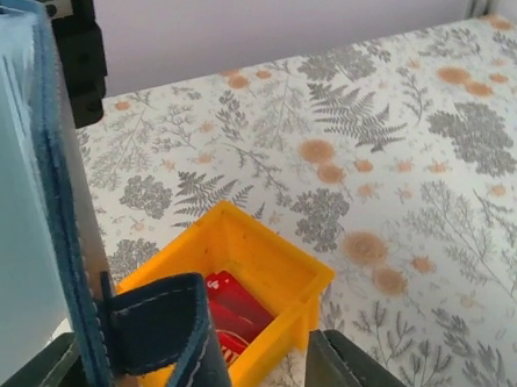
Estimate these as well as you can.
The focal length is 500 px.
The forward distance from the fingertips along the approach axis to the orange bin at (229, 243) is 314 millimeters.
The left/right displacement of the orange bin relative to the tool tip is 20 millimeters to the right.
